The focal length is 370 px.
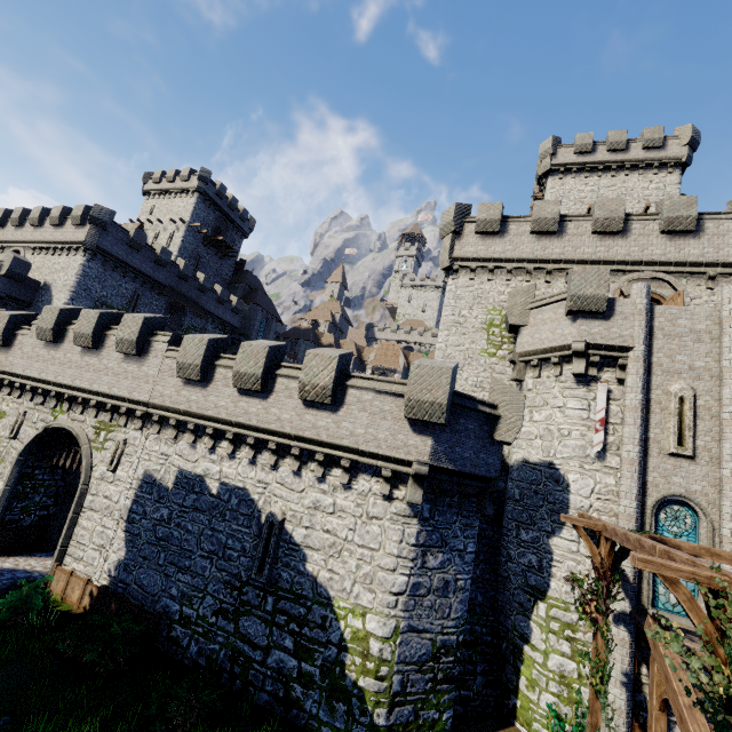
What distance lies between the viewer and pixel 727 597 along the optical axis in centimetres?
499

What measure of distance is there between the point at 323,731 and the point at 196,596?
6.02m

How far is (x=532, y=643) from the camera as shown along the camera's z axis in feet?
44.7

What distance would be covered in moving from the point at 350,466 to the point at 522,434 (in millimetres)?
8679

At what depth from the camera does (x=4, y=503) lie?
17.5 m

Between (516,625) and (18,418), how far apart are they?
25397mm

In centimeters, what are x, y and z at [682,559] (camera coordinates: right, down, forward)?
(539, 330, 623)

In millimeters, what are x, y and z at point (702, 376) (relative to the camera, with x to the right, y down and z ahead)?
(12654, 408, 13750)

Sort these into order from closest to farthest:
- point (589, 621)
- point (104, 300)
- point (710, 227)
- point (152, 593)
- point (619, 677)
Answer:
point (589, 621) → point (619, 677) → point (152, 593) → point (710, 227) → point (104, 300)

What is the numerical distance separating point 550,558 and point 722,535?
17.7 ft

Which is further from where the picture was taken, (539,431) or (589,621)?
(539,431)

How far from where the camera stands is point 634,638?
12078 millimetres

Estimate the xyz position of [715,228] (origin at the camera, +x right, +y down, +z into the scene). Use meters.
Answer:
(16.96, -6.69, 17.77)

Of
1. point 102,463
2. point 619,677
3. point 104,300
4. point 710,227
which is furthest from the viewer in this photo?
point 104,300

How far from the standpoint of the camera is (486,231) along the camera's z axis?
2119 centimetres

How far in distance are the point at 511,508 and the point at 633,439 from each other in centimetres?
559

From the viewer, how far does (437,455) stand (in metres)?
11.9

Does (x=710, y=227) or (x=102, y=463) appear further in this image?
(x=710, y=227)

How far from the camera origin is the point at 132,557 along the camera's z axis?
14.6 metres

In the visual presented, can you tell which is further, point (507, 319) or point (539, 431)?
point (507, 319)

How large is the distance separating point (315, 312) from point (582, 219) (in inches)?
2213

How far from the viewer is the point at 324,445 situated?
12.9 meters

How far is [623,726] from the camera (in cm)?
1145
